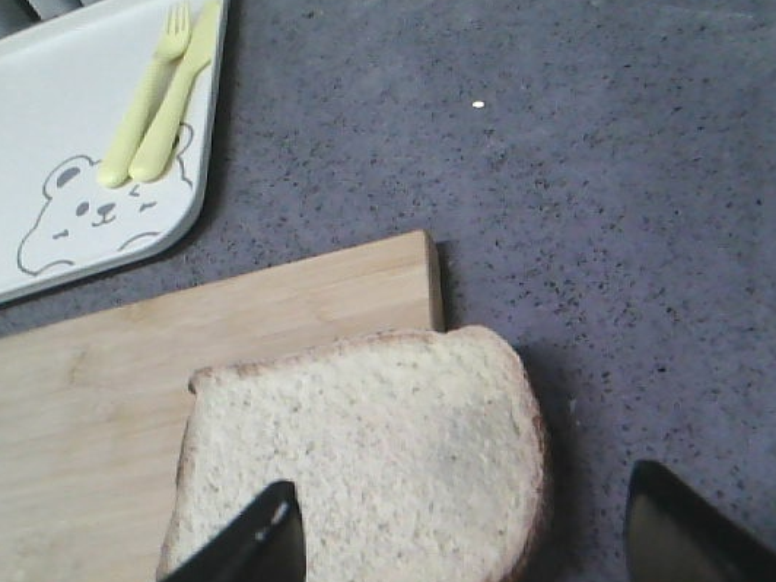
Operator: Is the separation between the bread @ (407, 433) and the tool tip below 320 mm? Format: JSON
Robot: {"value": true}
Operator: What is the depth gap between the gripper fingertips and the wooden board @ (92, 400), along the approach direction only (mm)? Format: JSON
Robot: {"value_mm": 193}
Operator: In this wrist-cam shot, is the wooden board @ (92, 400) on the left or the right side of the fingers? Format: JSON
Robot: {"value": "left"}
